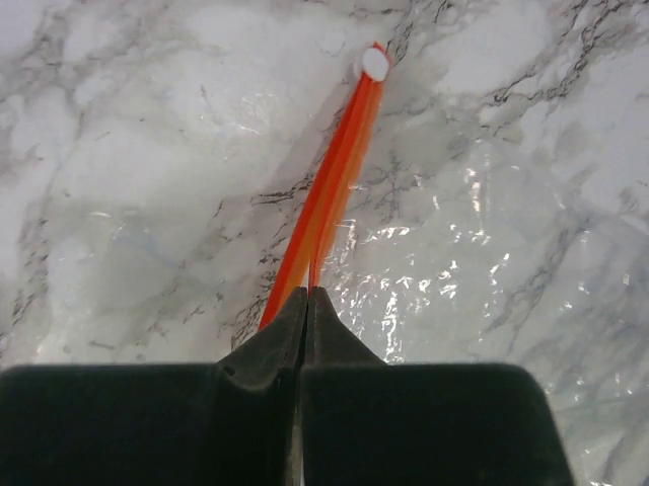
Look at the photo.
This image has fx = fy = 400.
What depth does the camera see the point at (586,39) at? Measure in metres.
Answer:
0.234 m
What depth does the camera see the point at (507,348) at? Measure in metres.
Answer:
0.249 m
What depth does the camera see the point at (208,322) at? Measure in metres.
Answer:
0.194 m
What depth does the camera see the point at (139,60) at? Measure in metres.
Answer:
0.170 m
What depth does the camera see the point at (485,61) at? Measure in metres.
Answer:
0.216 m
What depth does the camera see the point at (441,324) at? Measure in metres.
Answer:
0.232 m
